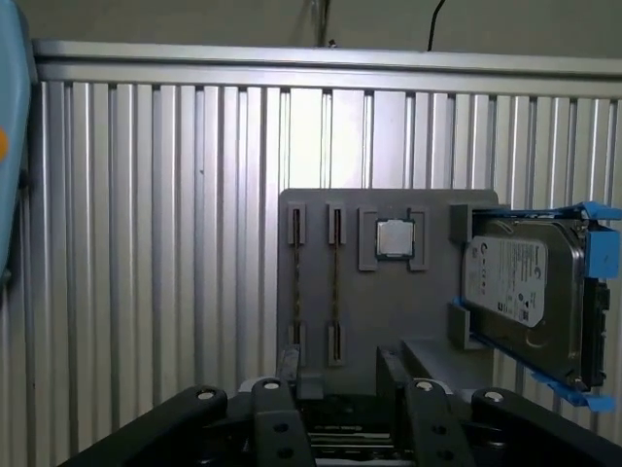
Depth of pixel (196,91) from the viewer? Answer in millimetres. 356 mm
For this photo, is pixel (506,72) or pixel (298,419) closer to the camera? pixel (298,419)
How far away from the viewer does pixel (475,299) sit? Answer in millimetres. 333 mm
